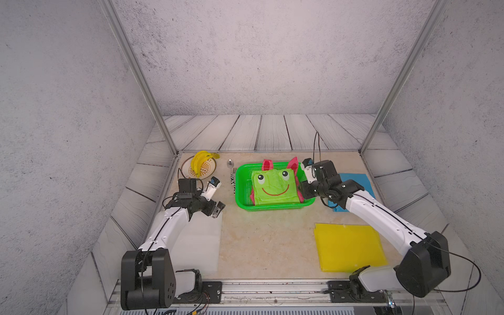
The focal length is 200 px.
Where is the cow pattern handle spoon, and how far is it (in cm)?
(230, 163), 115.9 cm
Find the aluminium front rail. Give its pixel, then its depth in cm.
(304, 292), 75.7 cm
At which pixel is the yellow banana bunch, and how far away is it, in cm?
(200, 157), 112.3 cm
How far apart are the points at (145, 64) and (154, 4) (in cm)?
24.3
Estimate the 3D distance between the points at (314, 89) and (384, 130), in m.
0.447
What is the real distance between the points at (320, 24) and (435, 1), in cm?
40.2
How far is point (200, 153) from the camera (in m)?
1.143
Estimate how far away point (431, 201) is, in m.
0.777
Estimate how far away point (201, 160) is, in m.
1.141
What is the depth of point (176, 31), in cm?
78.9
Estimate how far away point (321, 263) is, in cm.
80.0
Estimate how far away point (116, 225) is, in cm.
76.0
